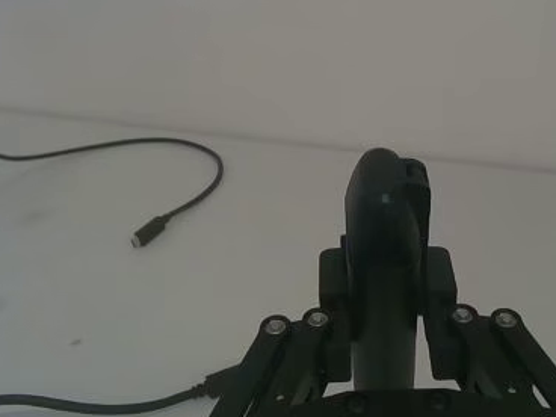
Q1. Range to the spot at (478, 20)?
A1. 516 mm.

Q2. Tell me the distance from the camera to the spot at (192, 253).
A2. 469 mm.

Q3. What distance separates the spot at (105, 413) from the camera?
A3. 350 mm.

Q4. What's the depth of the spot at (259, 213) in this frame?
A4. 512 mm.

